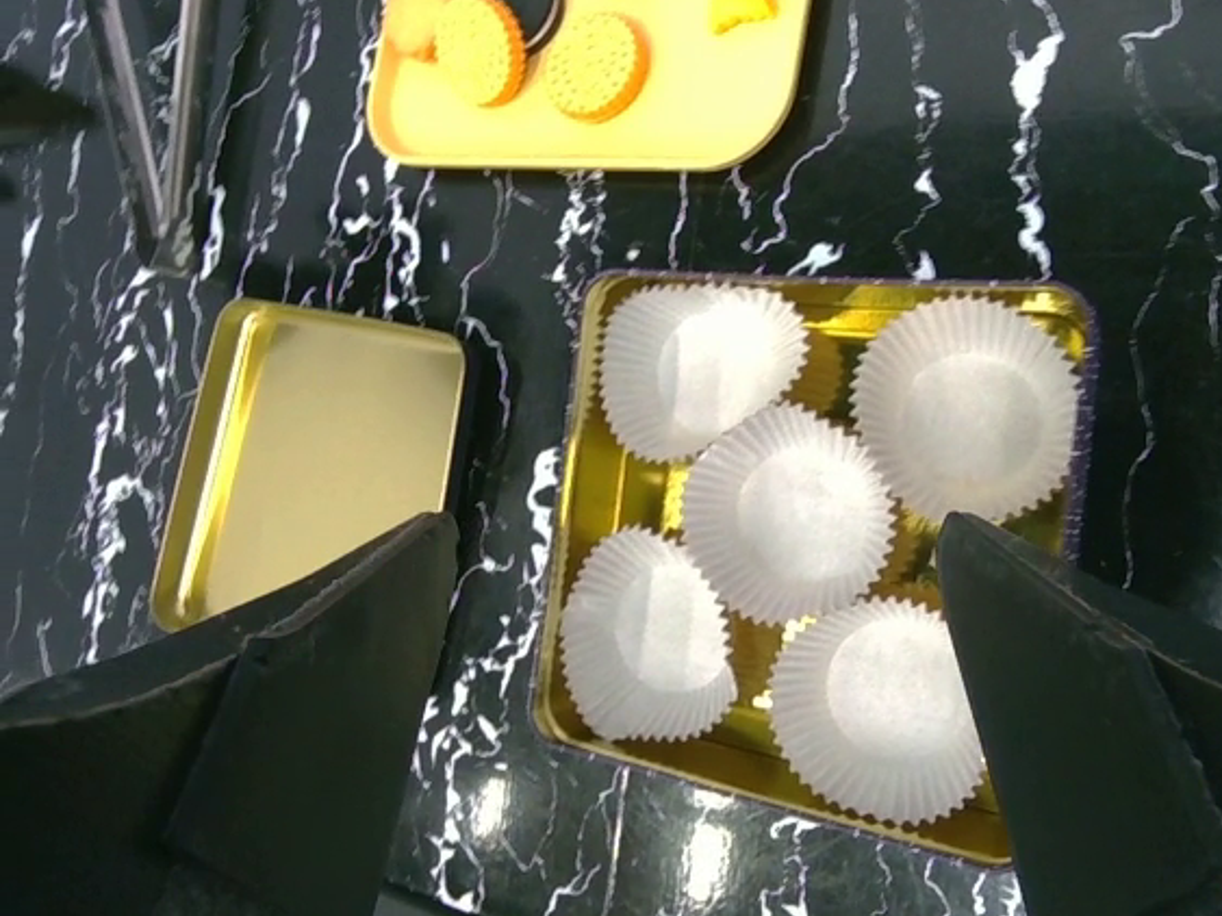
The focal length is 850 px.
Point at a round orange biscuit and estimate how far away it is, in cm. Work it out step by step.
Pixel: (595, 66)
Edges: (556, 106), (634, 28)
Apparent size = √((634 − 556)² + (106 − 28)²) = 110 px
Actual size ≈ 4.7 cm
Distance = focal length × actual size ÷ apparent size = 850 × 4.7 ÷ 110 = 36.3 cm
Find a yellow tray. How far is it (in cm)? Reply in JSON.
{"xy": [717, 98], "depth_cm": 35.1}
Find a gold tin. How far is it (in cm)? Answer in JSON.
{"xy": [326, 413], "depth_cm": 42.3}
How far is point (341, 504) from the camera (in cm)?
41.2
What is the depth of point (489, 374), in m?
0.387
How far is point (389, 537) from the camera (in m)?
0.130
